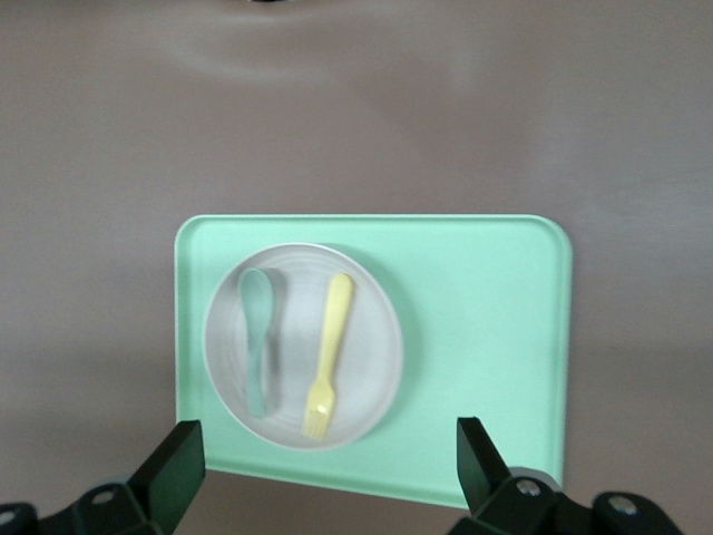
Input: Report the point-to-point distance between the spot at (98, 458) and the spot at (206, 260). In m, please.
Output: Approximately 0.276 m.
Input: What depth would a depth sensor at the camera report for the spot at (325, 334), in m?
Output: Approximately 0.411 m.
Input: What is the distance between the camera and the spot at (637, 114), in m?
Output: Approximately 0.349 m.
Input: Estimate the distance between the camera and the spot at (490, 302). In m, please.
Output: Approximately 0.383 m.
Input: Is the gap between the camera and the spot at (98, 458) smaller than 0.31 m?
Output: Nope.
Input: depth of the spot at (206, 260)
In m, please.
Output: Approximately 0.448 m.
